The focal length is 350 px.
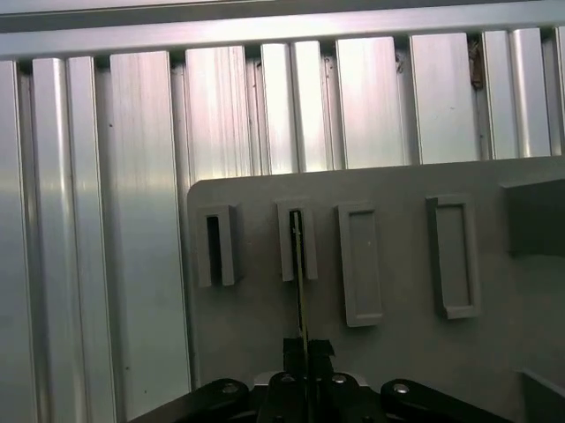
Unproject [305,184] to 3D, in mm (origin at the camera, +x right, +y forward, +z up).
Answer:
(12, 173, 16)

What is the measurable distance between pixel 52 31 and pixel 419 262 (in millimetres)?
224

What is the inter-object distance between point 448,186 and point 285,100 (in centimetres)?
9.4

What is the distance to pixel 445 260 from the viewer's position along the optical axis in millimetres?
166

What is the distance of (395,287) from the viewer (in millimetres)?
173

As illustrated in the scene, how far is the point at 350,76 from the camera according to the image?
0.18 metres

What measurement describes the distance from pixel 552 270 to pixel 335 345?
11.6cm

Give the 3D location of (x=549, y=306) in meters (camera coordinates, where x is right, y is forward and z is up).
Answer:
(0.136, 0.175, -0.045)

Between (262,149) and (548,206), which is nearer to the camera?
(548,206)

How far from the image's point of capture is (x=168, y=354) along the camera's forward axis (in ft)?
0.58

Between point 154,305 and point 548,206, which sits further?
point 154,305

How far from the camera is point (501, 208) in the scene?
0.17 meters

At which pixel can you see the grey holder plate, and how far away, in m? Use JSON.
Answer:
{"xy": [239, 339], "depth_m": 0.172}

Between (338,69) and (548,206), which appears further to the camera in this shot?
(338,69)

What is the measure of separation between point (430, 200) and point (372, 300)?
56 mm

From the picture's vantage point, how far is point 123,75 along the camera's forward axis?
0.18m

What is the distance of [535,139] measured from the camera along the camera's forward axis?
184 millimetres

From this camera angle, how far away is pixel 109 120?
7.21 inches
